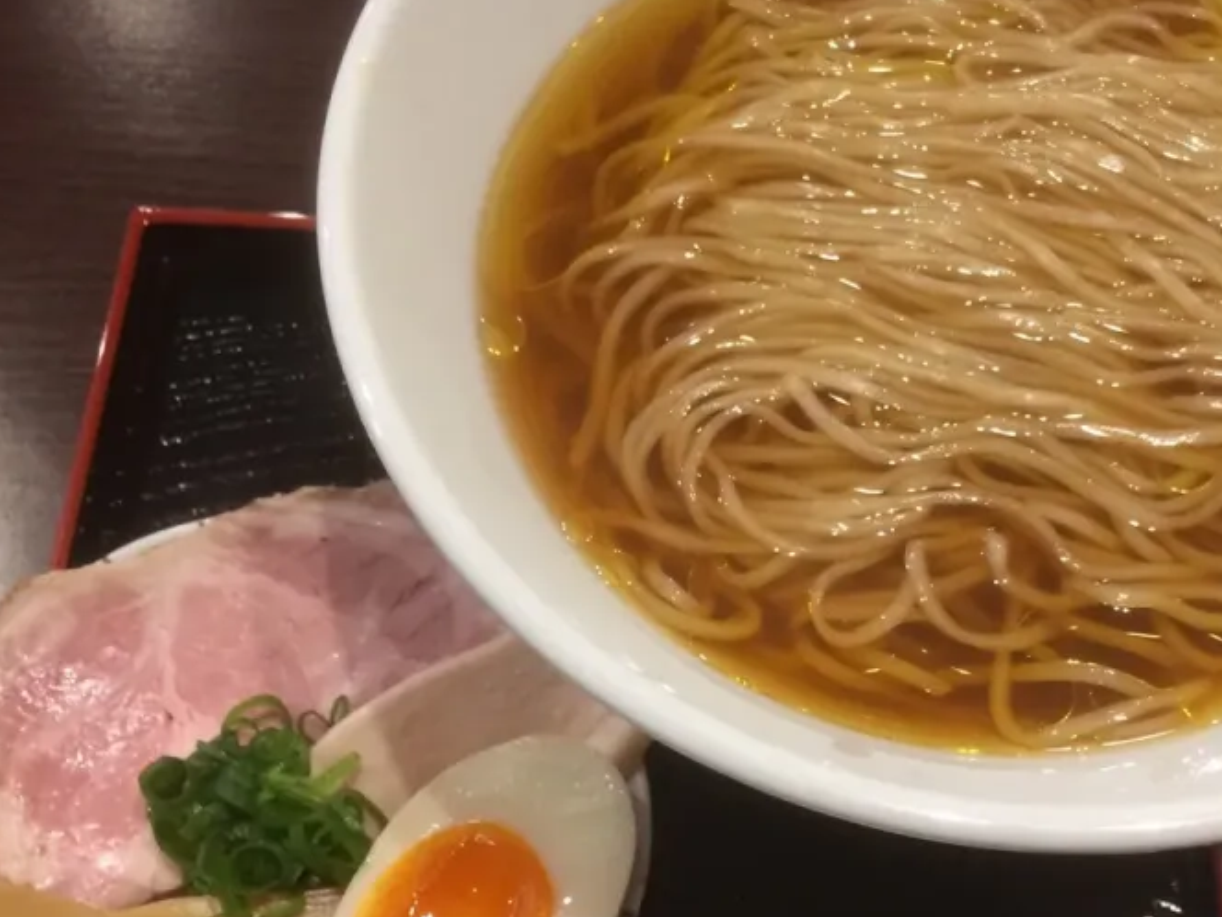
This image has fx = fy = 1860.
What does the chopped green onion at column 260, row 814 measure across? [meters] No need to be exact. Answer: 0.03 m
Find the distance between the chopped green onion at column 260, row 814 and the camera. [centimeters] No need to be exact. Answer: 27 cm
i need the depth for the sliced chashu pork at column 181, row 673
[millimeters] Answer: 292 mm
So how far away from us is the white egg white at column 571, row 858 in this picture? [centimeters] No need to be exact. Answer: 27 cm
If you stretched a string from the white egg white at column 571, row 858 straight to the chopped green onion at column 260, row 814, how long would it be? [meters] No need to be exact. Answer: 0.05 m
